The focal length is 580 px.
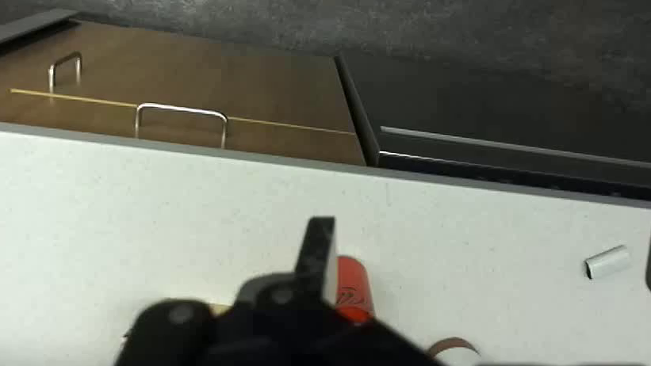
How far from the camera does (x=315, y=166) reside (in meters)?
0.631

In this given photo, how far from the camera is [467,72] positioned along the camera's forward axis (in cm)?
136.8

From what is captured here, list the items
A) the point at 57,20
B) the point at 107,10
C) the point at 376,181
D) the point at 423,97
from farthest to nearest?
the point at 107,10, the point at 57,20, the point at 423,97, the point at 376,181

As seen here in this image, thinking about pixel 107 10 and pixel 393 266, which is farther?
pixel 107 10

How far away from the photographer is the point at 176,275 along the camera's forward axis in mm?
667

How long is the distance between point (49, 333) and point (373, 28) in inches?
41.92

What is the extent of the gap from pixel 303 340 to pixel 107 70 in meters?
0.949

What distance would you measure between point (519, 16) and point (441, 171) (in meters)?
0.934

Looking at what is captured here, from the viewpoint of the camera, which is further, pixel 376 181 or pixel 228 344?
pixel 376 181

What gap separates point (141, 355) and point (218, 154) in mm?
536

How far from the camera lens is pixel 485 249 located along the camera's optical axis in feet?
2.185

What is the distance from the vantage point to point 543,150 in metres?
0.831

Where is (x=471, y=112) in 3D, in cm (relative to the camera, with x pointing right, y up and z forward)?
(25.6, 12.4, 99.6)

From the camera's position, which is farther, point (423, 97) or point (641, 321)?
point (423, 97)

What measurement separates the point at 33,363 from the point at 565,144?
77.6 cm

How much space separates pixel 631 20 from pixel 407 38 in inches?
24.09

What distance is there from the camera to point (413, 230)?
654mm

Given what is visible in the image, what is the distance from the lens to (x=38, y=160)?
61.0 cm

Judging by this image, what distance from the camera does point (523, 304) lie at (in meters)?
0.698

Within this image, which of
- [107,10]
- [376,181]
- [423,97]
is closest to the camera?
[376,181]

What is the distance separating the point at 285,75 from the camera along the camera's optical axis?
113.9 centimetres

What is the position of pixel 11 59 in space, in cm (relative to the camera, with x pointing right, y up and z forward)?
(-47.7, 19.1, 93.0)

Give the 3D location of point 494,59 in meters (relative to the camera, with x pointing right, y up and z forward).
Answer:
(0.454, 0.332, 1.521)
